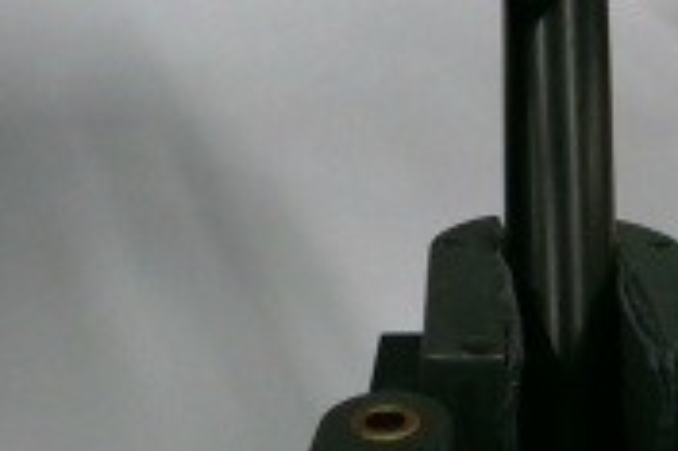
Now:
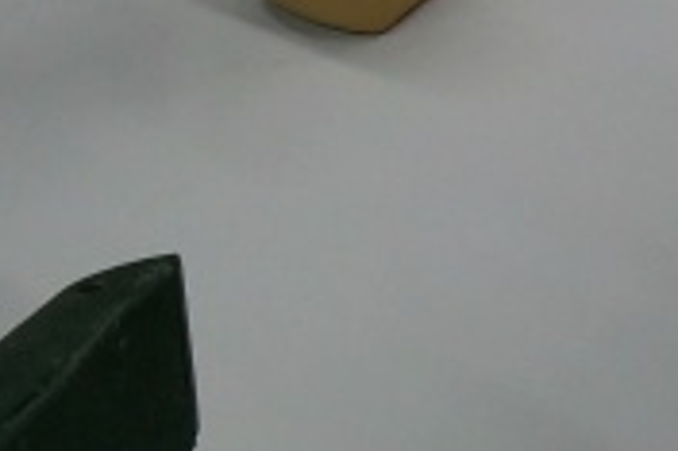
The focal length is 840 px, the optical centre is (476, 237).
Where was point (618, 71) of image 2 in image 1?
out of view
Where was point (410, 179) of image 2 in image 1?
out of view
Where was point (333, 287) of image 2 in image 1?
out of view
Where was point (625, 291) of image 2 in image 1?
out of view
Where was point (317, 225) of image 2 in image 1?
out of view
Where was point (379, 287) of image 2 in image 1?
out of view
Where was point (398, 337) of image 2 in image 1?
out of view
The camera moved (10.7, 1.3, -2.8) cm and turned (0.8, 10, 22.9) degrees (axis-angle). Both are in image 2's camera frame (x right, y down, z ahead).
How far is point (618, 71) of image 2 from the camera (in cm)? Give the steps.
Same point in image 1: out of view, so can't triangulate
Depth: about 30.7 cm
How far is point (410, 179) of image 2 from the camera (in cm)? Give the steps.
Same point in image 1: out of view, so can't triangulate
Depth: about 27.6 cm
